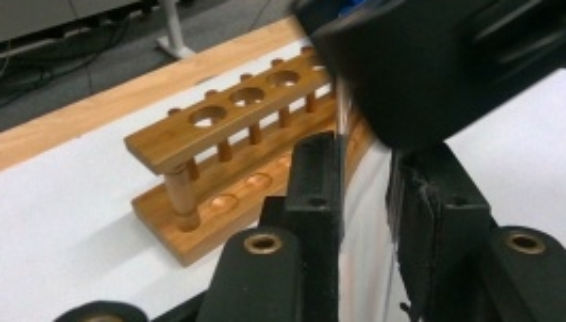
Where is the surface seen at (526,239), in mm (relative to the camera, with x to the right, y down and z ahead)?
(38, 12, 70)

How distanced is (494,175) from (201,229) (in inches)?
8.68

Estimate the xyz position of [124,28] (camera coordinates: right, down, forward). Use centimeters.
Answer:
(-72.7, -61.0, 219.9)

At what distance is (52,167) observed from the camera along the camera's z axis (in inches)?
15.57

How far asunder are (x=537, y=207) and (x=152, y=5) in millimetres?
2261

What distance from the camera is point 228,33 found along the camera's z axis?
2.10 meters

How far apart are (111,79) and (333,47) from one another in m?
1.90

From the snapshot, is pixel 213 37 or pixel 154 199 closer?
pixel 154 199

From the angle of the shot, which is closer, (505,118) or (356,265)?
(356,265)

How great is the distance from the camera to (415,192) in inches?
3.05

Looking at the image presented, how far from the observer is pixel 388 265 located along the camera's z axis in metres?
0.09

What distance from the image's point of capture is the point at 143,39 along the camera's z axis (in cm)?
209.9

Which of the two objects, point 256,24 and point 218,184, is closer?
point 218,184

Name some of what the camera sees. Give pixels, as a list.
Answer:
- clear tube (362, 250)

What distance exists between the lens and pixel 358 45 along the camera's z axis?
65 mm

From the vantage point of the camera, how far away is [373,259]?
0.09m

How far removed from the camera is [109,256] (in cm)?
31.5

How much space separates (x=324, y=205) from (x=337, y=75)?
0.069 ft
